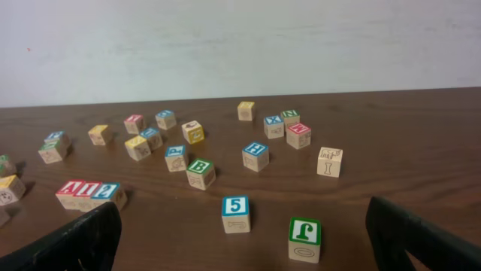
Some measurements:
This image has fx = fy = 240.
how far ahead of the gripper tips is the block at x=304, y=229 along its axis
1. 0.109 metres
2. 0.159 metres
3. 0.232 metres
1
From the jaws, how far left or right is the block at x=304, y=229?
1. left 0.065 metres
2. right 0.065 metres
2
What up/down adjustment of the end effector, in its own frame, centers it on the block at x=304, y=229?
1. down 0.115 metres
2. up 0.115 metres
1
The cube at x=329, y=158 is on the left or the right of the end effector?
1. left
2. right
2
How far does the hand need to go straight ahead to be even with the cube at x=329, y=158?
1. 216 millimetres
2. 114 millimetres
1
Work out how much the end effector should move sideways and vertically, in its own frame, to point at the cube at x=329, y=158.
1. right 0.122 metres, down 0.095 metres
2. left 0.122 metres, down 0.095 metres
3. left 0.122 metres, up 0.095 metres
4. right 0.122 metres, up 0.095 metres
1
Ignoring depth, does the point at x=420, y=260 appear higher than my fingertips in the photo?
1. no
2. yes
1
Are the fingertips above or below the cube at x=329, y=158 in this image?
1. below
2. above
1
